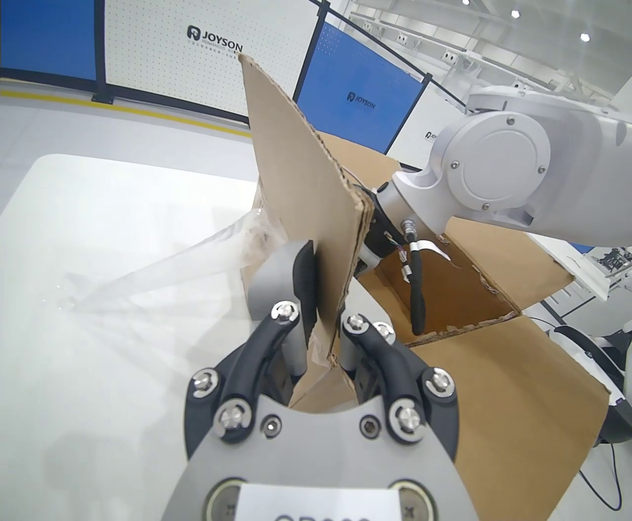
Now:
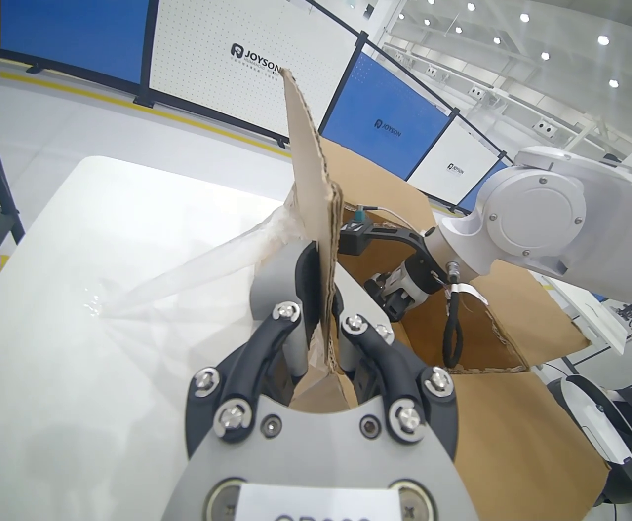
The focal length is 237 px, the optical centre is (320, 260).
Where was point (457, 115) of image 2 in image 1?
[430, 81]
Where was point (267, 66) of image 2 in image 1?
[227, 46]
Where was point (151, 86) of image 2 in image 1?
[108, 81]
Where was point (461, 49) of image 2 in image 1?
[431, 12]
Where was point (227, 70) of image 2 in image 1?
[186, 55]
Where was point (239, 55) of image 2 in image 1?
[196, 37]
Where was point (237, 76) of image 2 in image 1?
[197, 59]
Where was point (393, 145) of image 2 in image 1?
[369, 119]
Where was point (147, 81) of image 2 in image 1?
[104, 76]
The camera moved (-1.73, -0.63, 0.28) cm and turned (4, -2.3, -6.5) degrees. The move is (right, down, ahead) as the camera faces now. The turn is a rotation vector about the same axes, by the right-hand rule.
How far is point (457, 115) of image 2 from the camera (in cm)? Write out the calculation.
Match in image 1: (430, 81)
Lens distortion: too large to triangulate
Depth ≈ 277.0 cm
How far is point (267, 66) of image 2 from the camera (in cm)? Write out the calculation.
Match in image 1: (227, 46)
Lens distortion: too large to triangulate
Depth ≈ 188.1 cm
